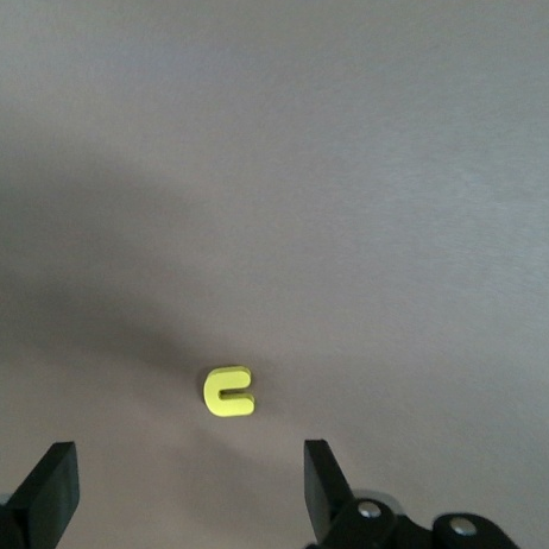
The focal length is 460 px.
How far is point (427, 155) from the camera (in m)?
0.207
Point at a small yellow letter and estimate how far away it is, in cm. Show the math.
Pixel: (229, 392)
Endpoints: (224, 367), (231, 416)
Apparent size = √((231 − 224)² + (416 − 367)²) = 49 px
True size ≈ 2.5 cm
Distance from the camera = focal length × true size ÷ apparent size = 460 × 2.5 ÷ 49 = 23.5 cm
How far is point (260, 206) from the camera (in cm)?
21.8
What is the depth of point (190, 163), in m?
0.218
